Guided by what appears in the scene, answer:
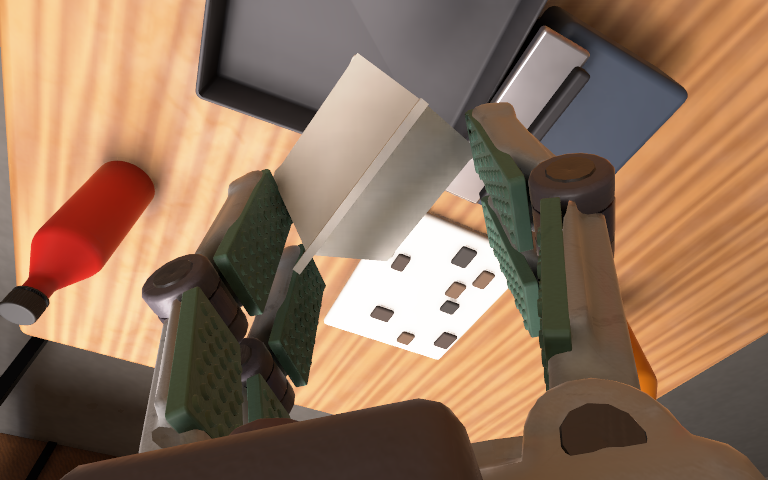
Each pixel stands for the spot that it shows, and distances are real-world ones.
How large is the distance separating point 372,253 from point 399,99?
0.166 feet

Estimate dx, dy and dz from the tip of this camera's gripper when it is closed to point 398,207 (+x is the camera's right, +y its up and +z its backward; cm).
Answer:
(0.3, 0.8, 0.5)

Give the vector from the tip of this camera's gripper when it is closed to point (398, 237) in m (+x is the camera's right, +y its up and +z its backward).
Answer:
(0.004, -0.001, -0.010)

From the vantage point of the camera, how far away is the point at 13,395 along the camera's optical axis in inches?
92.71

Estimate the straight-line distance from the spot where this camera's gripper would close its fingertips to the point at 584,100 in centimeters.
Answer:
27.4

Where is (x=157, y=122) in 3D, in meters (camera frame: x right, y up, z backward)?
(-0.215, 0.111, -0.421)

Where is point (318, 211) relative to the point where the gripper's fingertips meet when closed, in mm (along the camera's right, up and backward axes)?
(-19, 6, 17)

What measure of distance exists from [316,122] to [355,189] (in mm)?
50

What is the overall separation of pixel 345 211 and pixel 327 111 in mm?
50

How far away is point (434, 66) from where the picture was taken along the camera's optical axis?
379 mm

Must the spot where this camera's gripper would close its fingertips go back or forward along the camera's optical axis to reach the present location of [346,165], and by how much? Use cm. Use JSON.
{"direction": "back", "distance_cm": 1.9}

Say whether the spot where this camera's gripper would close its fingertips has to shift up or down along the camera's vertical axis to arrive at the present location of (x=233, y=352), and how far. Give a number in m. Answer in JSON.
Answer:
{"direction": "down", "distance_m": 0.027}

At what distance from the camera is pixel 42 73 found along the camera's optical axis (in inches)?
15.49

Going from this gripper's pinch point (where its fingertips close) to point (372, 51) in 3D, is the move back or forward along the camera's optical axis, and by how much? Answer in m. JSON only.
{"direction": "forward", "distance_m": 0.236}

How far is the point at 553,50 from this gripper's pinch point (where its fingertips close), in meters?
0.234

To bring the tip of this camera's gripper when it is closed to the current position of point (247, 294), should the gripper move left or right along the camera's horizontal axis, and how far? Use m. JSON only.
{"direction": "left", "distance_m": 0.035}

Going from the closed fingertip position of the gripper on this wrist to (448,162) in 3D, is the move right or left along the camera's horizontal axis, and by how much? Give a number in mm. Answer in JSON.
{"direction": "right", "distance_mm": 18}

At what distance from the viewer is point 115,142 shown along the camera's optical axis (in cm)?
43.6

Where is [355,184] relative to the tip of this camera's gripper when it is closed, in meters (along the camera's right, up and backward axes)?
(-0.008, 0.011, 0.033)

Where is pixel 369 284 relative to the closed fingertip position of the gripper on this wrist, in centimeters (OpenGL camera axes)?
(-1.9, -5.6, -40.3)
